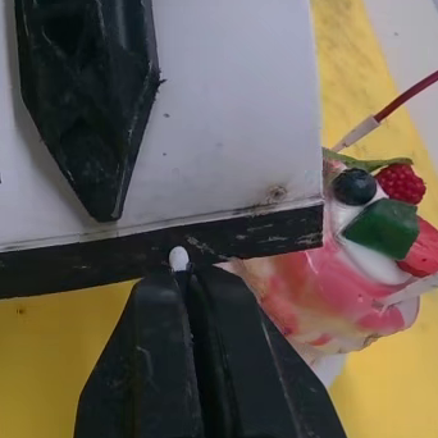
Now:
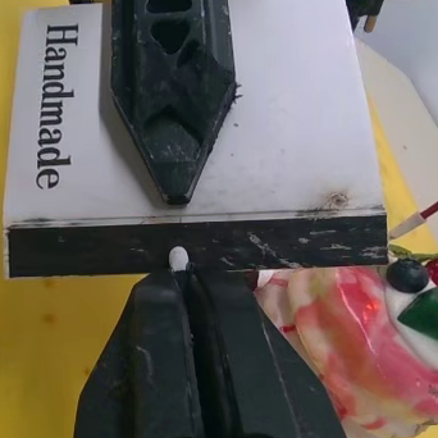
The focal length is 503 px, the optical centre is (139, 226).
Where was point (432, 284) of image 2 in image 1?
[381, 195]
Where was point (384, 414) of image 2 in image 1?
[328, 330]
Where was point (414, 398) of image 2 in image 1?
[356, 314]
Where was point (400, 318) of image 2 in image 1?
[344, 233]
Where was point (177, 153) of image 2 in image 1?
moved
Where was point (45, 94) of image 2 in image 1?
moved
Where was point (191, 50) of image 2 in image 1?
moved
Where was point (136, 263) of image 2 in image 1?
moved
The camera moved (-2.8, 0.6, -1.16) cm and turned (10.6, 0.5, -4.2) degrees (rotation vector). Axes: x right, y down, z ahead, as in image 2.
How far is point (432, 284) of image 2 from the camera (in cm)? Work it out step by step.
In image 1: (381, 195)
Lens distortion: too large to triangulate
Estimated depth: about 19.7 cm
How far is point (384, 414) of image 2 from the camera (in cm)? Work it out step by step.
In image 1: (328, 330)
Lens distortion: too large to triangulate
Estimated depth: about 18.7 cm
